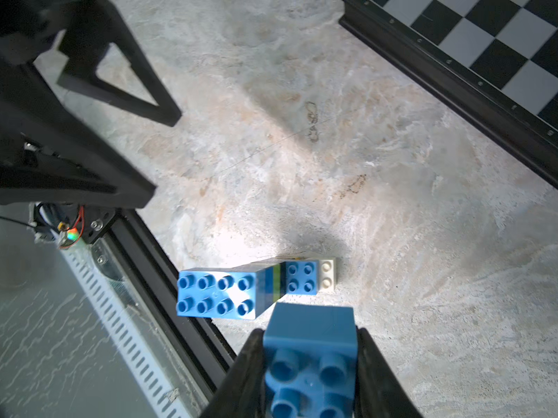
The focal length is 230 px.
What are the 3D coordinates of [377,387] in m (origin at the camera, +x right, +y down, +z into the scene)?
(0.027, 0.046, 0.063)

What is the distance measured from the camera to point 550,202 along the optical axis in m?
0.222

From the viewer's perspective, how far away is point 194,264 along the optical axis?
0.343 metres

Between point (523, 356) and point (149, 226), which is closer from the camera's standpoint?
point (523, 356)

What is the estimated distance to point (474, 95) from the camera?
0.743 ft

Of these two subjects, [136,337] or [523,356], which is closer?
[523,356]

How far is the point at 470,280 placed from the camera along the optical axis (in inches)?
9.47

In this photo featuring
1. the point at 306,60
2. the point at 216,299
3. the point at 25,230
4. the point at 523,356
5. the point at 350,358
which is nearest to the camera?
the point at 350,358

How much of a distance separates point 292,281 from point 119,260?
0.948 ft

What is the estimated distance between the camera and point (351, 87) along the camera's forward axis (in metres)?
0.295

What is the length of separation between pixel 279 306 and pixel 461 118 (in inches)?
11.79

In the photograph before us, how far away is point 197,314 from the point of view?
0.592 ft

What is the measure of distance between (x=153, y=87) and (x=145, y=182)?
0.301 feet

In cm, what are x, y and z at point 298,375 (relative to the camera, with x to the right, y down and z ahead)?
(0.7, 5.2, 8.0)

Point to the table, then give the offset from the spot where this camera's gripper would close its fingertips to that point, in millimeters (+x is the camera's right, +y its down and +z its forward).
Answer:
(453, 271), offset (186, 16, 151)

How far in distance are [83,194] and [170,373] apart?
29.4 centimetres

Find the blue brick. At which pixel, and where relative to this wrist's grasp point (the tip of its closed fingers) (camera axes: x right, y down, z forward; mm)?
(309, 326), offset (0, -10, -11)

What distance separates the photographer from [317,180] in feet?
0.982

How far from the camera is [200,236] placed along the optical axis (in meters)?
0.344
